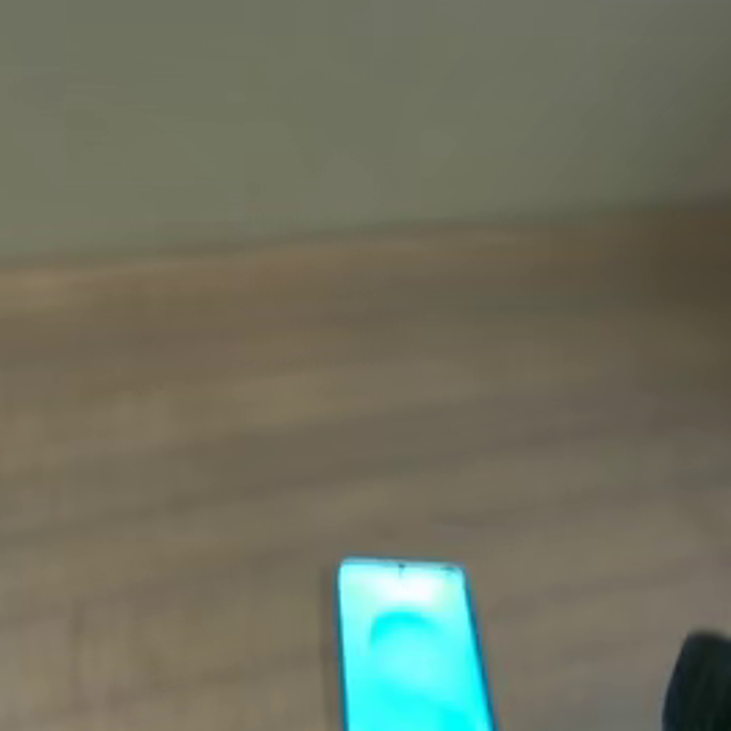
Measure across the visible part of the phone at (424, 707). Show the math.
Real size: about 6.9 cm
Opposite edges: (341, 711), (488, 704)
Size in the image = sqrt((488 - 341)^2 + (711 - 704)^2) = 147 px
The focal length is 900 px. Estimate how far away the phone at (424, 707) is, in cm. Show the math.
Distance from the camera = focal length * real size / size in the image = 900 * 6.9 / 147 = 42.2 cm
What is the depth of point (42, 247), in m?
0.624
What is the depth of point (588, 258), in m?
0.713
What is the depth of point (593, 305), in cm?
66.6
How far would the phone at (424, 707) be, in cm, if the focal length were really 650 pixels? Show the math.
Distance from the camera = focal length * real size / size in the image = 650 * 6.9 / 147 = 30.5 cm
